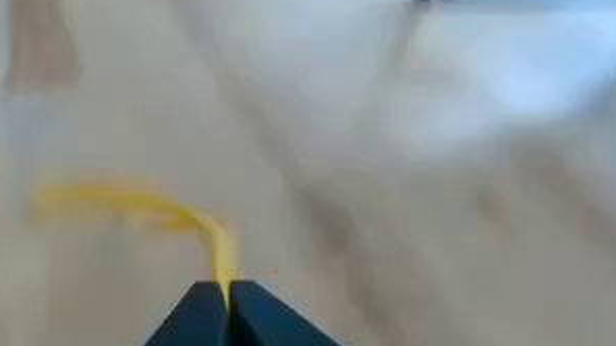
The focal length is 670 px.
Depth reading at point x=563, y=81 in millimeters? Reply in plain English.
Roughly 348 mm.
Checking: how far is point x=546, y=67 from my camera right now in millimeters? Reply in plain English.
Roughly 354 mm.
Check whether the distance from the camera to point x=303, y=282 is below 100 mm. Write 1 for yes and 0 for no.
0
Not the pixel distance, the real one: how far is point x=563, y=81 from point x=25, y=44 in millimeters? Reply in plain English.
Around 246 mm.
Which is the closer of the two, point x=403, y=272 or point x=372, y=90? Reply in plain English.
Point x=403, y=272 is closer.
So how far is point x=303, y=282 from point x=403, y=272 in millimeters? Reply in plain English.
roughly 35 mm
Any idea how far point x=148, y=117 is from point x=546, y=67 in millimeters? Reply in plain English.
They're about 205 mm apart.
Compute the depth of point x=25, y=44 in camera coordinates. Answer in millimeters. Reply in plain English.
254 mm.
